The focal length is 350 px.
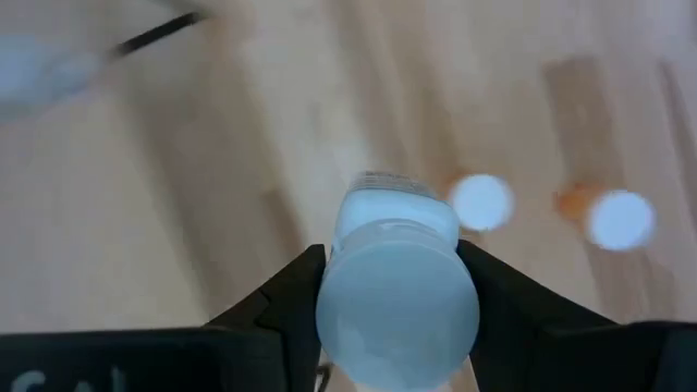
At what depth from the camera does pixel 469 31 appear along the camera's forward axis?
317 millimetres

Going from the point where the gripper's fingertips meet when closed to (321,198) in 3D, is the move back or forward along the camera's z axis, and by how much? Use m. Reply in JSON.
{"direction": "forward", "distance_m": 0.254}

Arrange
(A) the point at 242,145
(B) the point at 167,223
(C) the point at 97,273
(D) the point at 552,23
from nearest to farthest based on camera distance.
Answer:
(D) the point at 552,23 → (A) the point at 242,145 → (B) the point at 167,223 → (C) the point at 97,273

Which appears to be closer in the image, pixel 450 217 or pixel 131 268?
pixel 450 217

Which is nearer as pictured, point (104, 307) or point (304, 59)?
point (304, 59)

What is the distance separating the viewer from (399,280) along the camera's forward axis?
0.079 m

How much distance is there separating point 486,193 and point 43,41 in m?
0.492

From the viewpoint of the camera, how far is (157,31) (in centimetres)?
36.5

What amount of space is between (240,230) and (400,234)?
1.080 ft

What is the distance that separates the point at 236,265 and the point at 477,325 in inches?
13.79

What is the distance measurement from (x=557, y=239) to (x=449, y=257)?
0.305m

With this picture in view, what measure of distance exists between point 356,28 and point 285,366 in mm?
330

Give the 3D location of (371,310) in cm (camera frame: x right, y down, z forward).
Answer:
(0.5, 2.5, 8.1)

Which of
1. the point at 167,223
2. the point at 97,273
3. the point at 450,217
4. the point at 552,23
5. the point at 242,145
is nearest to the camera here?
the point at 450,217

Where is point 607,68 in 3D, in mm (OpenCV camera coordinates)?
(222, -115, 303)

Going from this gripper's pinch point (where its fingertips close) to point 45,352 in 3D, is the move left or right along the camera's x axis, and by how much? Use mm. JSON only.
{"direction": "left", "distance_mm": 42}

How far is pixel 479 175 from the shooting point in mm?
271

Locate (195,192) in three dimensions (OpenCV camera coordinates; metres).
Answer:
(-0.172, -0.008, 0.386)

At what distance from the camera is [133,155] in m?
0.392

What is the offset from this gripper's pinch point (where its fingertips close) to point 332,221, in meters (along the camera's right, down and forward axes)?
(-0.030, 0.003, 0.256)

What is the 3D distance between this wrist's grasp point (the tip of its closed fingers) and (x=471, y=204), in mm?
185

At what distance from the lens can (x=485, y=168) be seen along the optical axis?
333 millimetres

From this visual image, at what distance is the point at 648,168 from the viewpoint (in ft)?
1.015

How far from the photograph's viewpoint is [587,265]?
0.330 meters

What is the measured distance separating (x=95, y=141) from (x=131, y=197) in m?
0.076

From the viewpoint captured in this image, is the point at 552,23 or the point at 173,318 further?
the point at 173,318

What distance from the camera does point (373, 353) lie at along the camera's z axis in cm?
8.3
